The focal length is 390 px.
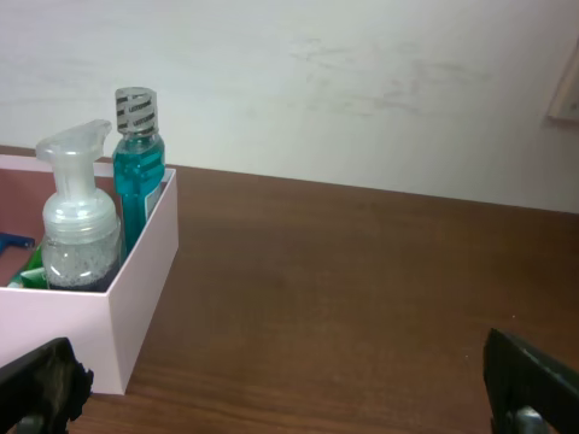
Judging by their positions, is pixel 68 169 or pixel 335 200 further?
pixel 335 200

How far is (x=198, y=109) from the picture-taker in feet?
1.93

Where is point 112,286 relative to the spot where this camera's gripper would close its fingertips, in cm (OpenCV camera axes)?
(-9.8, 0.6, 12.9)

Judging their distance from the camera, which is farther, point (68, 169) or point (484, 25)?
point (484, 25)

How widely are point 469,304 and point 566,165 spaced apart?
0.35 meters

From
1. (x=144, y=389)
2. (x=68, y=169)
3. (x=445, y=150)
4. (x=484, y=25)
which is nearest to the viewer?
(x=68, y=169)

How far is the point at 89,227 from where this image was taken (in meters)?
0.23

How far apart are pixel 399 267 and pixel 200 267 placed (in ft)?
0.72

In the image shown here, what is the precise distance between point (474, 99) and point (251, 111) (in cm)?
31.8

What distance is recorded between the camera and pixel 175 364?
29.3cm

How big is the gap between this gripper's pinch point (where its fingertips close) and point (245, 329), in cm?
24.9

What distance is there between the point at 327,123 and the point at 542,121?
30.2 centimetres

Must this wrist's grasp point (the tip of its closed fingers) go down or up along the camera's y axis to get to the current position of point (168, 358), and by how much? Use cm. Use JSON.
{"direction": "down", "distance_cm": 7.5}

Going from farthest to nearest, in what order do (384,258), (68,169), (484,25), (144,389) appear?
(484,25) → (384,258) → (144,389) → (68,169)

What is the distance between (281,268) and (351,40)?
0.33 metres

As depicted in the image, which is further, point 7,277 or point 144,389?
point 7,277

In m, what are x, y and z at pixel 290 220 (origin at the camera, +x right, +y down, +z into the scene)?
(0.000, 0.004, 0.514)

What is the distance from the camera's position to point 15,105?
596 millimetres

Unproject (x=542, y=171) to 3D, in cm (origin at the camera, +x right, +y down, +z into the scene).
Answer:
(38.0, -6.8, 61.1)

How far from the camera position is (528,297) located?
42.9cm

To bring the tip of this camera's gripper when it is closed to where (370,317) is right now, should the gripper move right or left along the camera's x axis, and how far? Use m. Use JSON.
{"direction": "right", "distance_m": 0.081}

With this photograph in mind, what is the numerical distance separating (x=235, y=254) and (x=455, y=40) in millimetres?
405

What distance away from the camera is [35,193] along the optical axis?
1.259ft

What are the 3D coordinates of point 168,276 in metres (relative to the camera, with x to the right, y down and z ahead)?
(-0.121, 0.059, 0.382)

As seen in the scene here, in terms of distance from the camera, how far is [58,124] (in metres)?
0.61

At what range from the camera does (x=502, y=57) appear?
537 mm

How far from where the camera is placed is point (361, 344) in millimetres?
338
